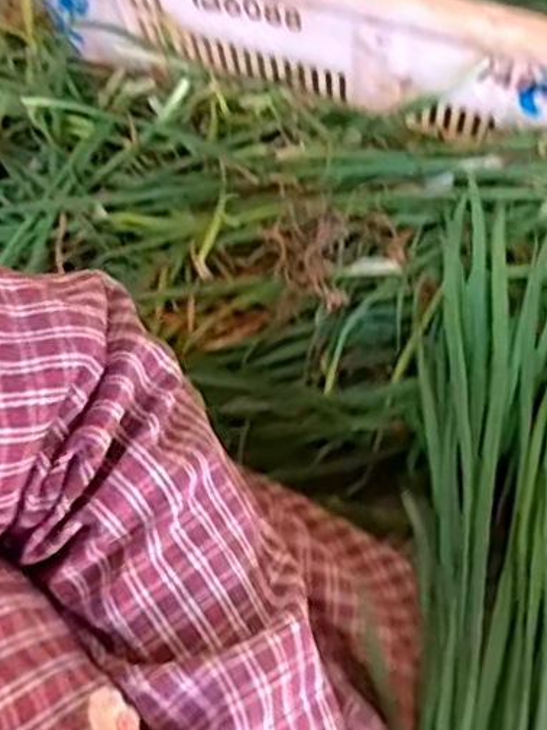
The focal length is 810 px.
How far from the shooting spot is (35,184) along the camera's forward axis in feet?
2.18

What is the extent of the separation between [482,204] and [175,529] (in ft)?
0.97

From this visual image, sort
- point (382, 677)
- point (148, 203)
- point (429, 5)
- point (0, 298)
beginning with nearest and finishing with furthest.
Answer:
point (0, 298) < point (382, 677) < point (429, 5) < point (148, 203)

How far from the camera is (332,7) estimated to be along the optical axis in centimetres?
49.3

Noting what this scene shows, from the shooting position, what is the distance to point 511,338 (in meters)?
0.47

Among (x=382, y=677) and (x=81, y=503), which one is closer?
(x=81, y=503)

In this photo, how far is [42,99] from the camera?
2.114 feet

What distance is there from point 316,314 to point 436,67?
19.4 cm

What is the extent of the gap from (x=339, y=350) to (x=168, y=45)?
292 mm

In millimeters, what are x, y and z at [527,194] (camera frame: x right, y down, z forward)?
(166, -112, 508)

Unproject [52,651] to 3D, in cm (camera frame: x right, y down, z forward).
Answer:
(-6.5, 8.5, 26.2)

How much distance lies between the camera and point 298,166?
1.789 ft

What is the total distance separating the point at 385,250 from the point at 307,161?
90mm

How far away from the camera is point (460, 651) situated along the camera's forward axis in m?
0.37

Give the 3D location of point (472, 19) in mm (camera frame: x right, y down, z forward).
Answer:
(119, -207, 461)

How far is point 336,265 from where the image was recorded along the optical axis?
50.3 cm

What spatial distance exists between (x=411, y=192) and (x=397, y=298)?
0.07m

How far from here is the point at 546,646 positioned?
0.35 meters

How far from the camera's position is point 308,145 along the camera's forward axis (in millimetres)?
567

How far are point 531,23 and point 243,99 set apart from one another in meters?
0.23

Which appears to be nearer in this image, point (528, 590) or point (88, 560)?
point (88, 560)

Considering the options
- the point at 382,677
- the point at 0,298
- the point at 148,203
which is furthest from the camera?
the point at 148,203

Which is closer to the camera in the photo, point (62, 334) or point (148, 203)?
point (62, 334)
